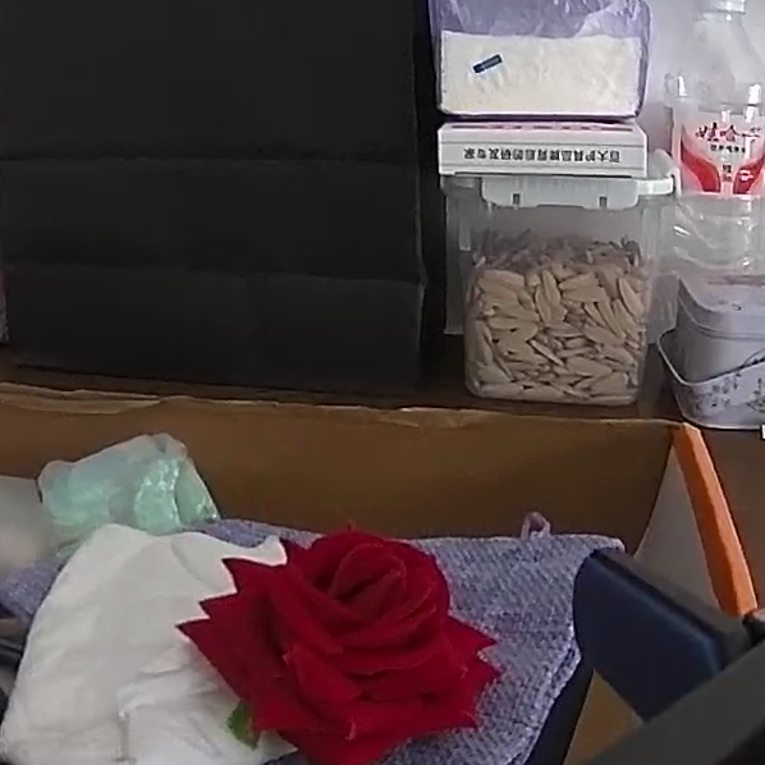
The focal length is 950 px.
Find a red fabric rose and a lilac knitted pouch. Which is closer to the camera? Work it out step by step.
Red fabric rose: at (351, 642), depth ≈ 16.9 cm
Lilac knitted pouch: at (511, 585), depth ≈ 21.1 cm
Compare the depths: 16.9 < 21.1
Answer: red fabric rose
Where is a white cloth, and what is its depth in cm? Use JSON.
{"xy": [114, 674], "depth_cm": 18.9}
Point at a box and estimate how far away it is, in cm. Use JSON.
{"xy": [268, 418], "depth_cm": 32.7}
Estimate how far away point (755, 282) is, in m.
0.465
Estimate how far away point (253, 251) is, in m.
0.515
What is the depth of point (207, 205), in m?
0.517
